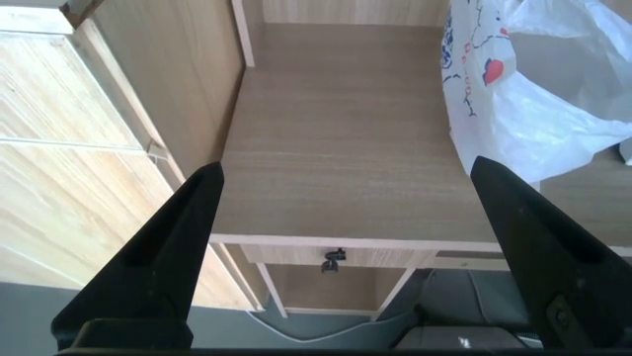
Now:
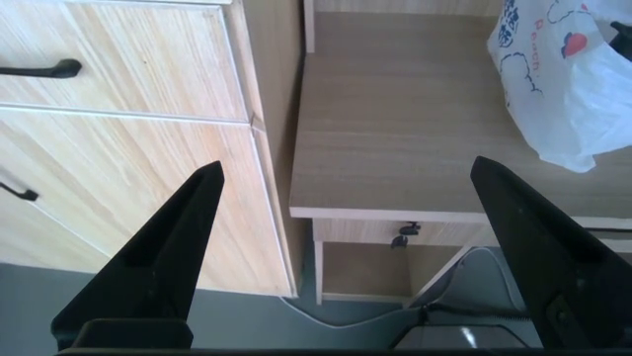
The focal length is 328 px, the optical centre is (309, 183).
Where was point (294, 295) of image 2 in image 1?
[259, 308]
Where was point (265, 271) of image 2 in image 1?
[218, 287]
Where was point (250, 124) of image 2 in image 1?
[146, 151]
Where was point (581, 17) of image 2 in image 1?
[499, 42]
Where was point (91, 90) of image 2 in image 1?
out of view
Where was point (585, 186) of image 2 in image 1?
hidden
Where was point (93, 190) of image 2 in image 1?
[16, 211]
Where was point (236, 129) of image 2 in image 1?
[133, 155]
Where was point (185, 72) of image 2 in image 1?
[57, 101]
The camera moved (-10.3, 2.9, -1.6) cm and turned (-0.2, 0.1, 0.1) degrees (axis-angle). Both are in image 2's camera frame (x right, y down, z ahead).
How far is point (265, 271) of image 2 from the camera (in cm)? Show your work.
Match in image 1: (218, 287)
Lens distortion: small
With the camera's turn undone = (218, 287) rotated by (0.2, -0.1, -0.1) degrees = (218, 286)
Disparity in x = 218 - 265 = -47 px
Pixels from centre = 218 - 309 = -91 px
Depth = (focal length × move right - pixels from centre × move ahead) / disparity = (328 × (-10.3) - (-91) × (-1.6)) / (-47) = (-3378.4 - 145.6) / (-47) = -3524 / (-47) = 75.0 cm
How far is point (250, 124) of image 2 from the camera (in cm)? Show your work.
Match in image 1: (146, 151)
Lens distortion: small
With the camera's turn undone = (146, 151) rotated by (0.2, -0.1, -0.1) degrees = (145, 150)
Disparity in x = 145 - 250 = -105 px
Pixels from centre = 145 - 309 = -164 px
Depth = (focal length × move right - pixels from centre × move ahead) / disparity = (328 × (-10.3) - (-164) × (-1.6)) / (-105) = (-3378.4 - 262.4) / (-105) = -3640.8 / (-105) = 34.7 cm
